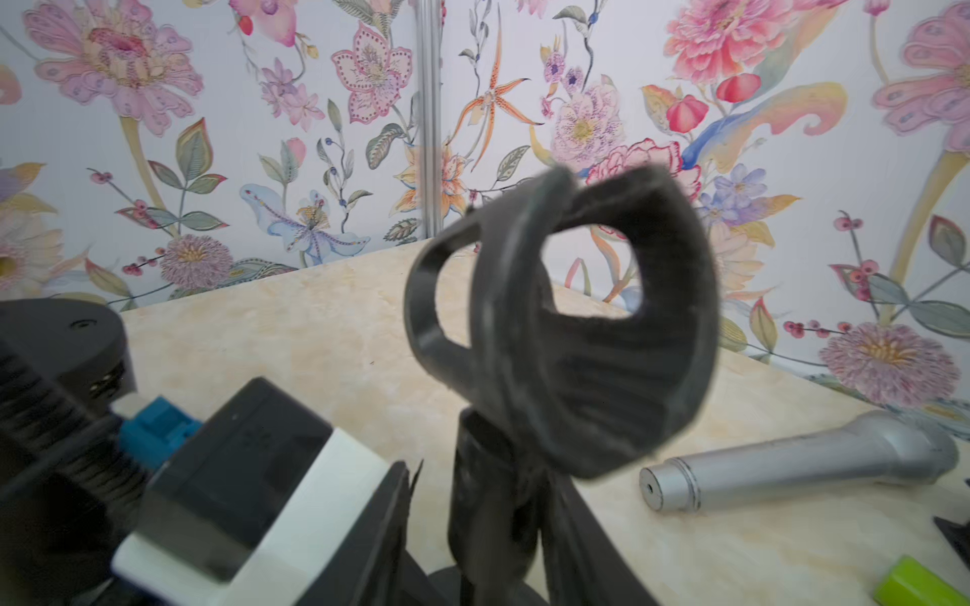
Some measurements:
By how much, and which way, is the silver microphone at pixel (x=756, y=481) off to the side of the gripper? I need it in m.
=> right: 0.193 meters
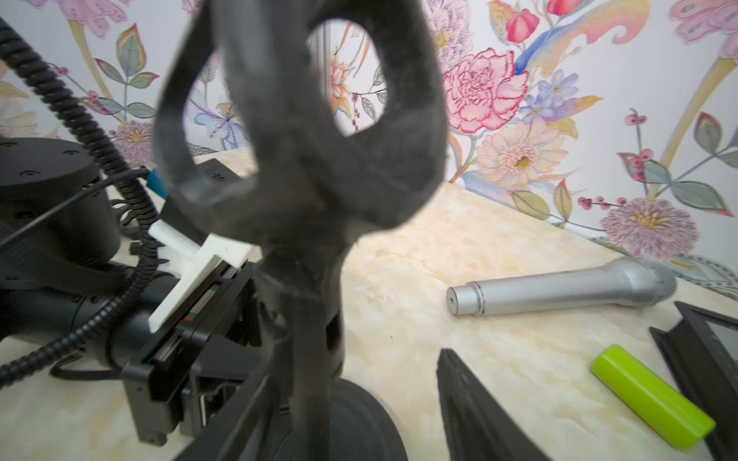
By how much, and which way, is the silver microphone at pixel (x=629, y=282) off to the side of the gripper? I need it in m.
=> right: 0.273 meters
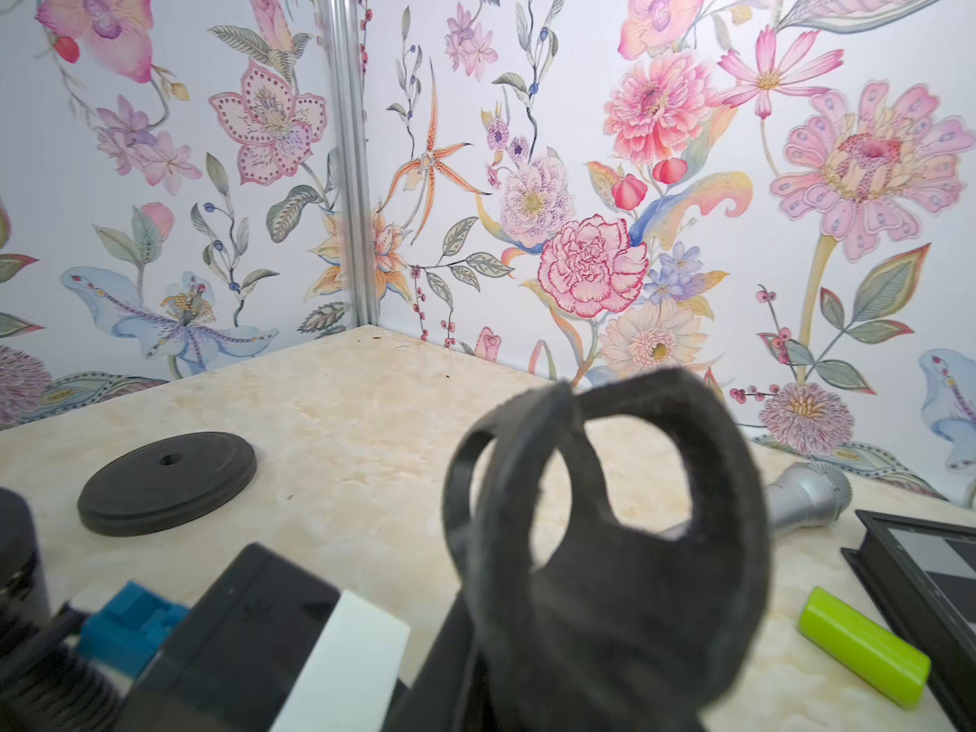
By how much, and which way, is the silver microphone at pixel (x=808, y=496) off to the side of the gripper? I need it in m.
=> right: 0.220 meters
